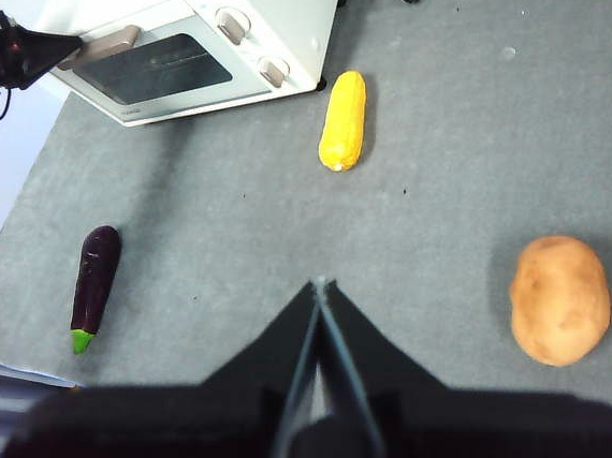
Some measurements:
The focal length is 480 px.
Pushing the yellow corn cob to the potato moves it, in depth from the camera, closer
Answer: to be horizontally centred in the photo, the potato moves left.
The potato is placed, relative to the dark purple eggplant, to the right in this shot.
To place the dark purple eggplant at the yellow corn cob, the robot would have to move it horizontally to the right in the image.
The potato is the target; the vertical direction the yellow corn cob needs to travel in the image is down.
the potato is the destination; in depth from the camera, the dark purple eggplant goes closer
